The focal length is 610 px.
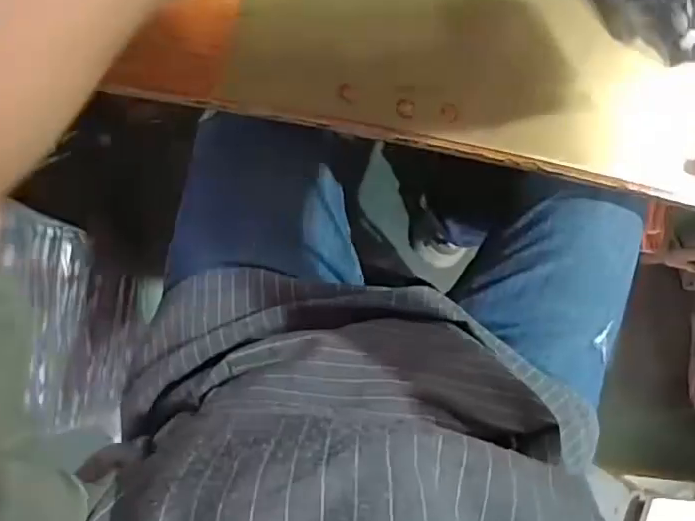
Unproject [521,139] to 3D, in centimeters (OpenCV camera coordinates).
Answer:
(13.8, -9.8, 47.2)

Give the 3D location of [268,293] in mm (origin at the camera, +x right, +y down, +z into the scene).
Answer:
(-61, 25, 468)

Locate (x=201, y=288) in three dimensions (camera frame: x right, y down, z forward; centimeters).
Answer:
(-11.7, 2.2, 48.1)

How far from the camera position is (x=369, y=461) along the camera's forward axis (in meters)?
0.217

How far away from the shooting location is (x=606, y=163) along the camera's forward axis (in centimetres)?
47.9

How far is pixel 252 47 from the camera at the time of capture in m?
0.472

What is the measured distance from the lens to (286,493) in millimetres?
201

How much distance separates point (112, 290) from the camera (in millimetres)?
797

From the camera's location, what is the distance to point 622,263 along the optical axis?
501 mm

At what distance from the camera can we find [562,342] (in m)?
0.484

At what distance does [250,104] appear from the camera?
0.481 metres

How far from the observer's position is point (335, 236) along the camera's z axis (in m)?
0.529
